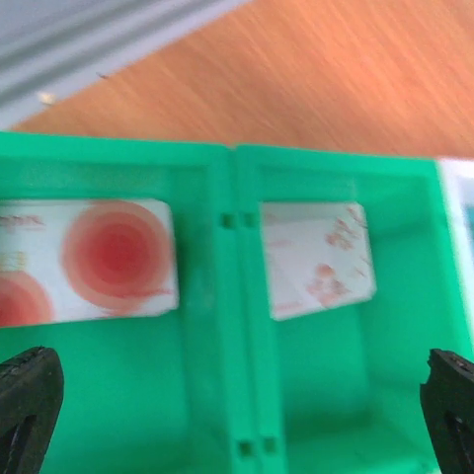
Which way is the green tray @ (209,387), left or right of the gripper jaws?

Left.

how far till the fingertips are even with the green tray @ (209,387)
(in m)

Around 0.052 m.

